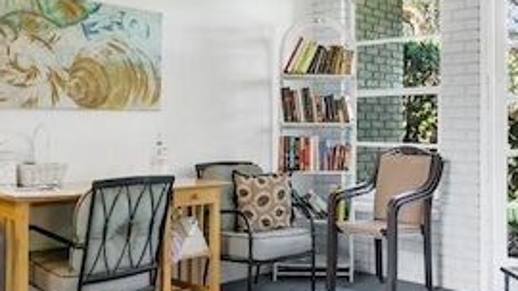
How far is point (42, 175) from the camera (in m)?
3.551
